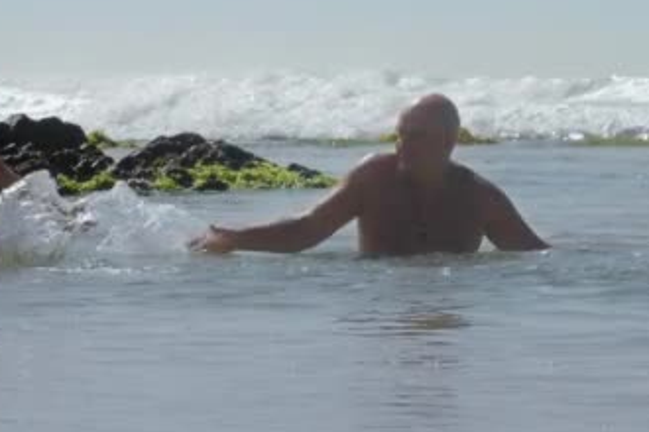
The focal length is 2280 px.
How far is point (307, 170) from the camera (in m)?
19.656
